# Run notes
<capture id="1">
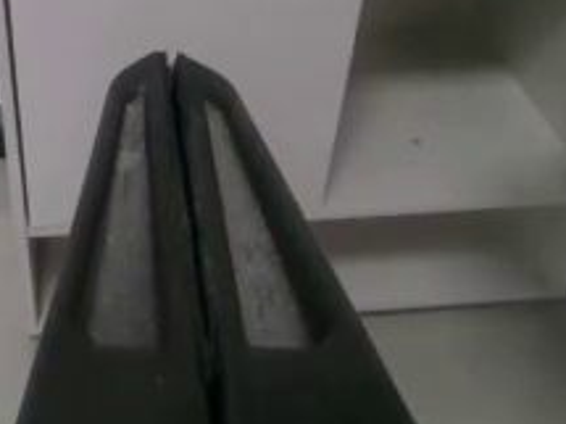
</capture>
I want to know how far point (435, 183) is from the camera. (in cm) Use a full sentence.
Measured from the camera, point (435, 183) is 83 cm away.
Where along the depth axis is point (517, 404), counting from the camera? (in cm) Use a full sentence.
Point (517, 404) has a depth from the camera of 89 cm.
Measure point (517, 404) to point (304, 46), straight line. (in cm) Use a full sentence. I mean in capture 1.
The straight-line distance between point (517, 404) and point (304, 46) is 43 cm.
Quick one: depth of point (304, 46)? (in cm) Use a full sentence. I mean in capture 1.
From the lens, point (304, 46) is about 66 cm away.
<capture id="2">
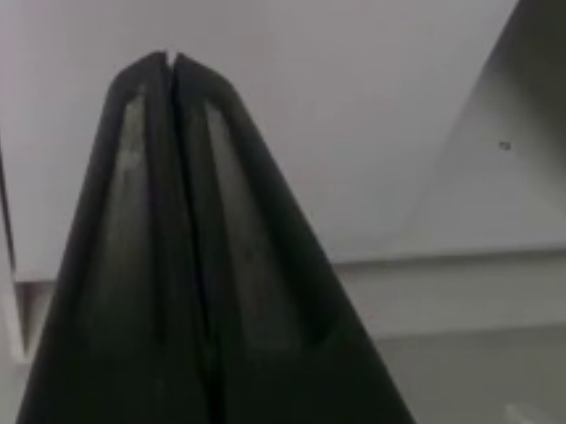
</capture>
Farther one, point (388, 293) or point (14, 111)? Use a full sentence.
Between point (388, 293) and point (14, 111), the greater distance from the camera belongs to point (388, 293).
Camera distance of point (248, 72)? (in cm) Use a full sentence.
The depth of point (248, 72) is 43 cm.
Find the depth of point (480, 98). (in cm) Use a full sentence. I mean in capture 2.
Measured from the camera, point (480, 98) is 68 cm away.
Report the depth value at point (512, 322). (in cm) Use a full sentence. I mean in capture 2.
Point (512, 322) has a depth from the camera of 79 cm.
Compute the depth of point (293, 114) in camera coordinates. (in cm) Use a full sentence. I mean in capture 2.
The distance from the camera to point (293, 114) is 46 cm.
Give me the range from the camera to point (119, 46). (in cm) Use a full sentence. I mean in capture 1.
The range from the camera to point (119, 46) is 62 cm.
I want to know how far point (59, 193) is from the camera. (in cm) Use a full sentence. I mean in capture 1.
The z-distance from the camera to point (59, 193) is 69 cm.
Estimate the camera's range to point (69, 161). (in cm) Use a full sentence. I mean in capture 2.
Looking through the camera, point (69, 161) is about 45 cm away.
